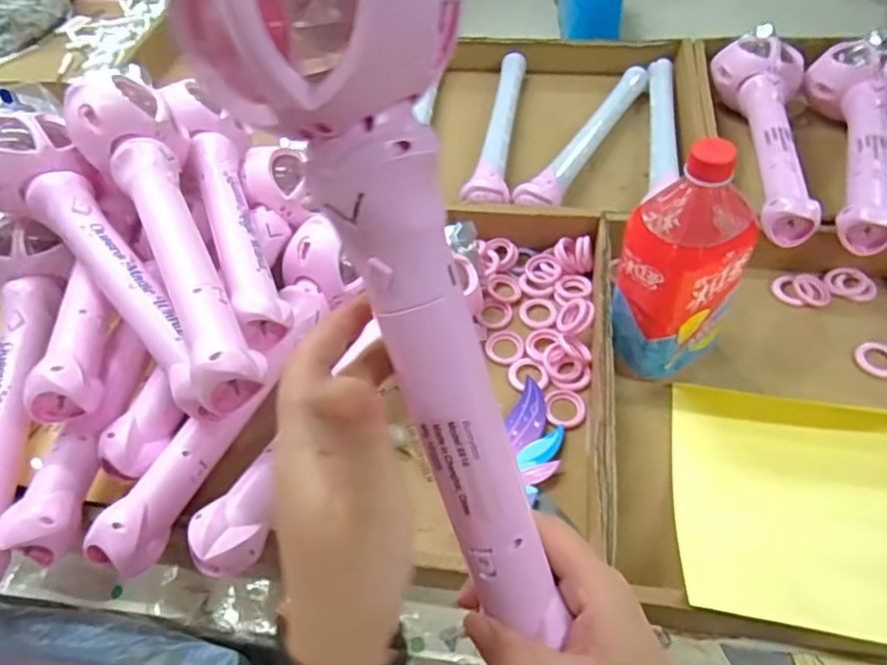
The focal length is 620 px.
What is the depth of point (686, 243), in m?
0.454
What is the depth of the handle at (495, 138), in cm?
76.6
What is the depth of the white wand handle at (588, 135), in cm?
74.2
